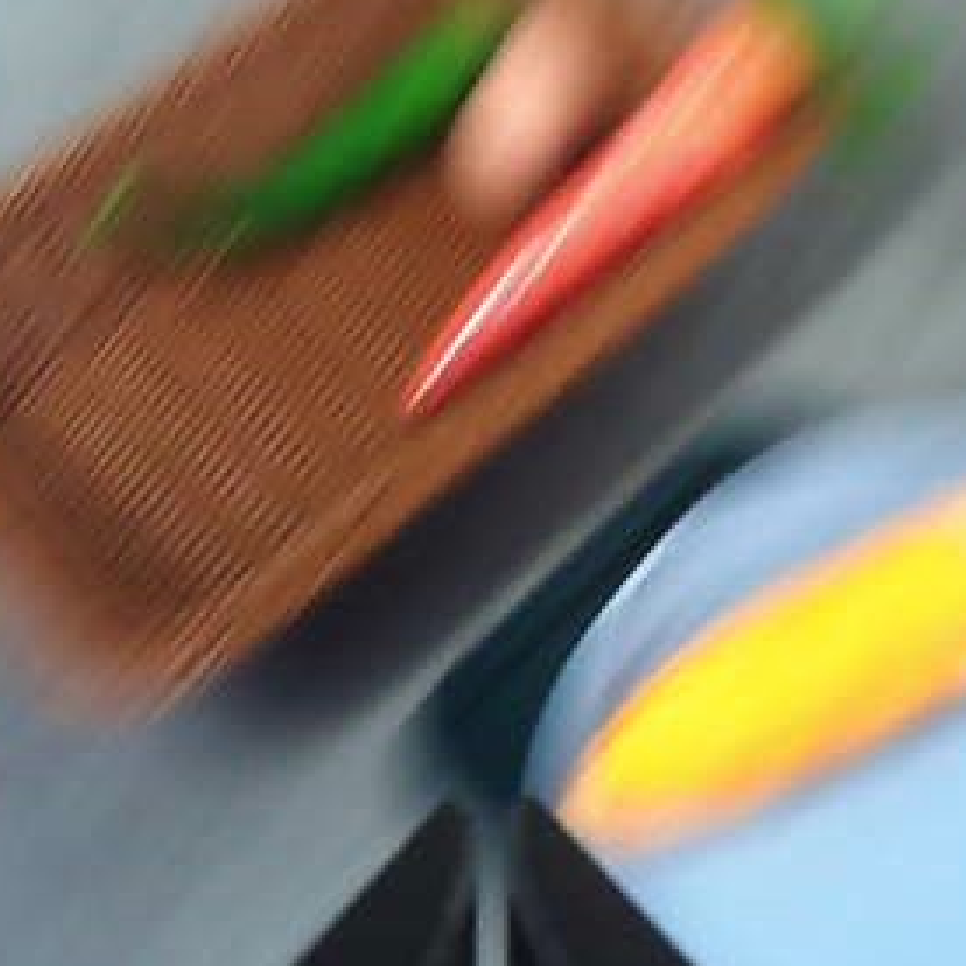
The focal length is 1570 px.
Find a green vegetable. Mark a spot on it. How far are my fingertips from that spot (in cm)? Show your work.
Where the fingertips would meet: pixel (495, 846), depth ≈ 12.3 cm
Green vegetable: pixel (404, 106), depth ≈ 56.8 cm
Ahead = object depth - fingertip depth = 56.8 - 12.3 = 44.5 cm
Right of the fingertips ≈ -2.9 cm
Down from the fingertips ≈ -16.0 cm
Straight-line distance = √(ahead² + right² + down²) = √(44.5² + (-2.9)² + (-16.0)²) = 47.4 cm
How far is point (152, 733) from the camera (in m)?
0.471
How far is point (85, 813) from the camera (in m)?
0.459
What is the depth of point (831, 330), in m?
0.534
